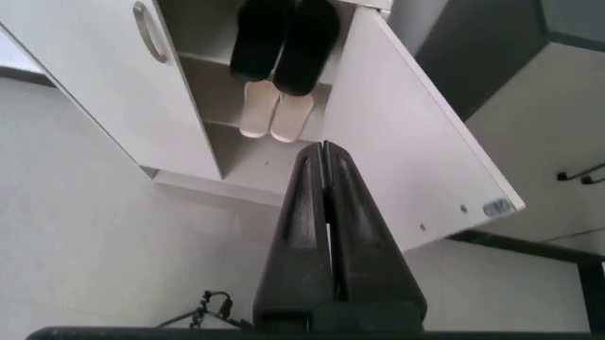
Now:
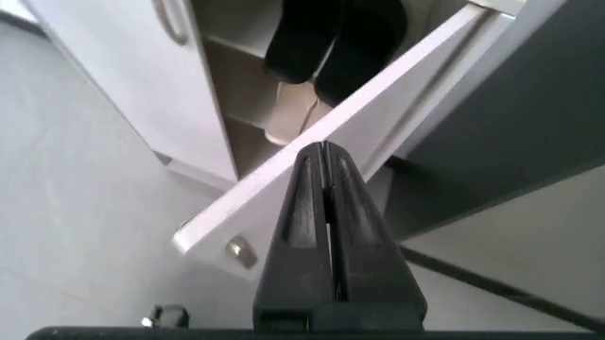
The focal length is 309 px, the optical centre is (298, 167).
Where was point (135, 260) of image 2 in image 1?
[140, 269]
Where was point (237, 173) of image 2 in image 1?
[221, 172]
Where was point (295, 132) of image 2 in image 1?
[265, 124]
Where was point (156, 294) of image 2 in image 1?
[165, 296]
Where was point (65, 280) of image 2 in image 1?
[77, 300]
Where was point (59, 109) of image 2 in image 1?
[43, 145]
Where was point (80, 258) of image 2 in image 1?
[88, 277]
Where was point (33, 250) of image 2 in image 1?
[41, 278]
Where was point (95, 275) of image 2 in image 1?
[104, 290]
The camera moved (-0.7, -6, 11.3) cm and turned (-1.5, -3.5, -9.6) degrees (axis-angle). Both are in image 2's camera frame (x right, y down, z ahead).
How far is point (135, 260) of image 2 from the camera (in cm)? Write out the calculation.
In image 1: (140, 269)
Lens distortion: small
Corrected for the turn = (140, 269) rotated by (1.5, 3.5, 9.6) degrees = (151, 232)
Shift in y = 232 - 260 = -28 px
Pixels from centre = 232 - 167 = 65 px
Depth = (focal length * move down - pixels from centre * move ahead) / shift = (309 * (-6) - 65 * 11.3) / (-28) = (-1854 - 734.5) / (-28) = -2588.5 / (-28) = 92.4 cm
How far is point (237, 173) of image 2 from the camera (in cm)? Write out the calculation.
In image 1: (221, 172)
Lens distortion: small
Corrected for the turn = (221, 172) rotated by (1.5, 3.5, 9.6) degrees = (242, 153)
Shift in y = 153 - 173 = -20 px
Pixels from centre = 153 - 167 = -14 px
Depth = (focal length * move down - pixels from centre * move ahead) / shift = (309 * (-6) - (-14) * 11.3) / (-20) = (-1854 - (-158.2)) / (-20) = -1695.8 / (-20) = 84.8 cm
